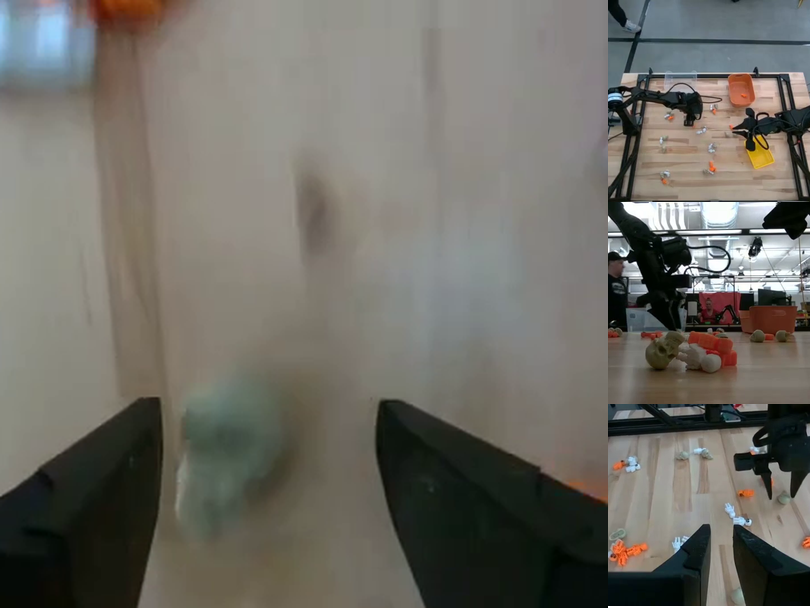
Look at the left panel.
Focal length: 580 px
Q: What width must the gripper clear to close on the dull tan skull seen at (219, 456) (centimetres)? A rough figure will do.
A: around 2 cm
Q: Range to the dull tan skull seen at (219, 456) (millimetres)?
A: around 125 mm
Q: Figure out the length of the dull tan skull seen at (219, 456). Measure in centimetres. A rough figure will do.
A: around 3 cm
